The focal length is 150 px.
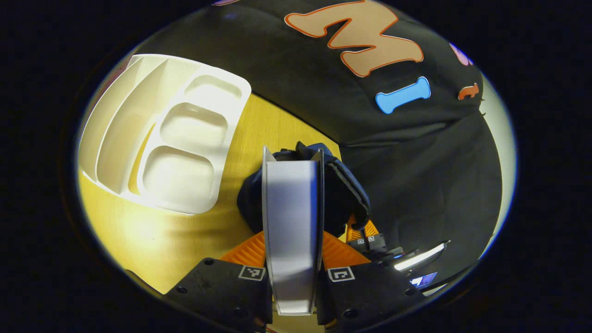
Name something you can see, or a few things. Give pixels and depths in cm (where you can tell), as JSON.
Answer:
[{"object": "dark blue fabric schoolbag", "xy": [344, 185]}, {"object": "yellow wood-grain table", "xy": [152, 236]}, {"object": "pale page block", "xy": [291, 222], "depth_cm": 9.1}]

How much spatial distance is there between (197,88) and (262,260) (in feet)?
0.821

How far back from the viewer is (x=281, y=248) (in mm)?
87

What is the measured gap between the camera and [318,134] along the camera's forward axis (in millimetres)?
717

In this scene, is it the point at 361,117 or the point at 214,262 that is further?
the point at 361,117

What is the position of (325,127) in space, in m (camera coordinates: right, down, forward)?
(0.138, -0.226, 0.675)

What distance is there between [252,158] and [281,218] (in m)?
0.344

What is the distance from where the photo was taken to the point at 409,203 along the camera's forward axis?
0.748m

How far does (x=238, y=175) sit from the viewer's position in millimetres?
361

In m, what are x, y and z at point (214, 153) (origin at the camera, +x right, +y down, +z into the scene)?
(-0.105, -0.023, 0.168)

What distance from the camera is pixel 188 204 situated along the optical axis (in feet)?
0.458

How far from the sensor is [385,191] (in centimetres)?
73.0

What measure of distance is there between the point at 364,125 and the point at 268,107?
435mm

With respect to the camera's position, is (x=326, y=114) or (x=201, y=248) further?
(x=326, y=114)

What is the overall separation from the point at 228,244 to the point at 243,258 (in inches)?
10.41

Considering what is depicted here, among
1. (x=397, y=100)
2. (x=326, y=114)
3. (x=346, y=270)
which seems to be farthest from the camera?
(x=326, y=114)

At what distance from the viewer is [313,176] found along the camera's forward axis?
0.097 m

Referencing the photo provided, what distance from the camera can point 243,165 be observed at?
38.0cm
